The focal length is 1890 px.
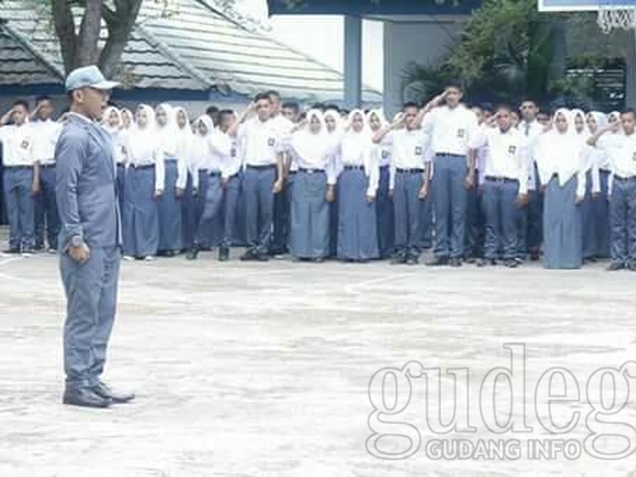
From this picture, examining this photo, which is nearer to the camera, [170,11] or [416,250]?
[416,250]

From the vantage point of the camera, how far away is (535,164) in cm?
2174

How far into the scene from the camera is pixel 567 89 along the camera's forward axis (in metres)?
27.3

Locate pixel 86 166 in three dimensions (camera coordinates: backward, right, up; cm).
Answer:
(-1125, -138, 43)

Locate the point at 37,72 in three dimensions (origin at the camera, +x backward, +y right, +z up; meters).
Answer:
(-31.13, -4.63, 2.74)

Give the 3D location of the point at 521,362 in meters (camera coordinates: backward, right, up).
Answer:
(-13.13, 1.41, -0.86)

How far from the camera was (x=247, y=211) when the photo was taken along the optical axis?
75.0 feet

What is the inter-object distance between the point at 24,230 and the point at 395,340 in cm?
1004

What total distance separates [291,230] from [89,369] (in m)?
11.8

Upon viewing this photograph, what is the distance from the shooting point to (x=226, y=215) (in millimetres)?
22878

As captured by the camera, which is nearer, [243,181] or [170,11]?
[243,181]

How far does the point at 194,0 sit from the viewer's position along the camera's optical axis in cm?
3613

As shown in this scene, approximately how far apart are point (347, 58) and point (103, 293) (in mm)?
18461

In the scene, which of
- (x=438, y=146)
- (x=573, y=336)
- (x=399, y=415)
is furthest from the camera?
(x=438, y=146)

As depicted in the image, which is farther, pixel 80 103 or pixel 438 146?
pixel 438 146

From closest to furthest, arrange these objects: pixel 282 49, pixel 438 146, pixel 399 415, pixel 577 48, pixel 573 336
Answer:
pixel 399 415
pixel 573 336
pixel 438 146
pixel 577 48
pixel 282 49

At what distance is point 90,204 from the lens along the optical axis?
441 inches

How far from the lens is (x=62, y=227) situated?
36.3ft

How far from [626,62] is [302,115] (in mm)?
7178

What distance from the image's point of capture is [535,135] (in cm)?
2161

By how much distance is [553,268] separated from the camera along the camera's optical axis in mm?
21601

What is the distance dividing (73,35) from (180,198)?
15.3 feet

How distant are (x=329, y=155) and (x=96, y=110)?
11.1 m
